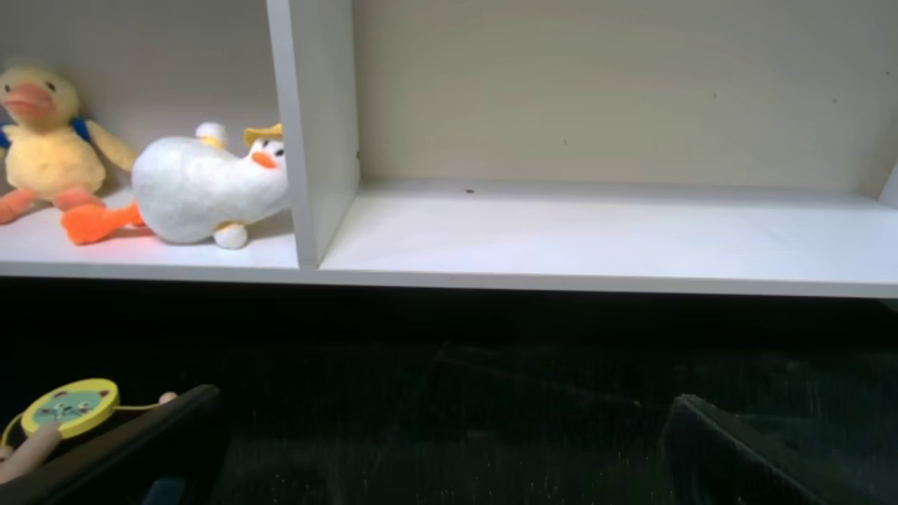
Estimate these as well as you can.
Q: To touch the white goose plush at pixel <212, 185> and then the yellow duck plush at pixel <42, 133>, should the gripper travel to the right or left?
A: left
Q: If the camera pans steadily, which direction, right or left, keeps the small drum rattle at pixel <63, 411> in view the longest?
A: left
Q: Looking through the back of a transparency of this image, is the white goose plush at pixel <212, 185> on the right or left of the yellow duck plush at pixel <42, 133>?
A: left
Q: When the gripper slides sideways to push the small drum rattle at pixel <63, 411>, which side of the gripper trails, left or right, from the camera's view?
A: right
